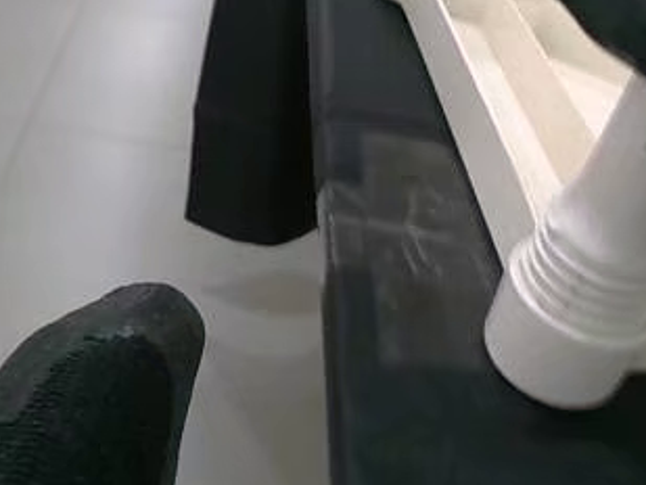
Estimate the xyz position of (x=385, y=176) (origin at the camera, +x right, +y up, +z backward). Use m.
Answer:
(0.027, 0.029, -0.367)

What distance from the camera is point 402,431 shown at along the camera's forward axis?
0.262 m

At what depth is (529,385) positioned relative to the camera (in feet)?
0.916

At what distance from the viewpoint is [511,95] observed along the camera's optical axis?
406 mm

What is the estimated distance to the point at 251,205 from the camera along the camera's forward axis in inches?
34.94

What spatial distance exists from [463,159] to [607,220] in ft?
0.475

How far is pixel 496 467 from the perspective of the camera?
0.848 ft

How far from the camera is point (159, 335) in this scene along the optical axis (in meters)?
0.090

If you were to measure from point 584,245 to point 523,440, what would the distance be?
66 millimetres

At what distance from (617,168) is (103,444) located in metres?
0.197

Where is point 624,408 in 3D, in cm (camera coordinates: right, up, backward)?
(10.4, -5.8, -28.5)

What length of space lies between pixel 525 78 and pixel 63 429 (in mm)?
372

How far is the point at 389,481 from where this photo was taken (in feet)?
0.813

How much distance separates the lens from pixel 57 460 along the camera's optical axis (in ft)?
0.235

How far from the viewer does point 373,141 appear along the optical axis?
1.272 ft

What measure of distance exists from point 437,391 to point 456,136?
6.10 inches

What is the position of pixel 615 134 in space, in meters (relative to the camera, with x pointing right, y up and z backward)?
(0.084, 0.031, -0.237)

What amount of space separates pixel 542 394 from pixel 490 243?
84mm
